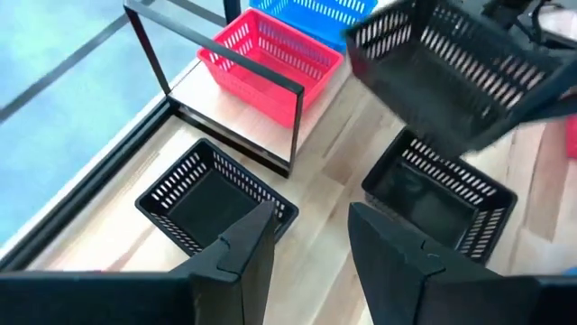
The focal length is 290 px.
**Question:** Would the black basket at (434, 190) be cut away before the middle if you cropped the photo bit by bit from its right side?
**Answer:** yes

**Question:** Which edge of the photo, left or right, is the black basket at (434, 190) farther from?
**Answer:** left

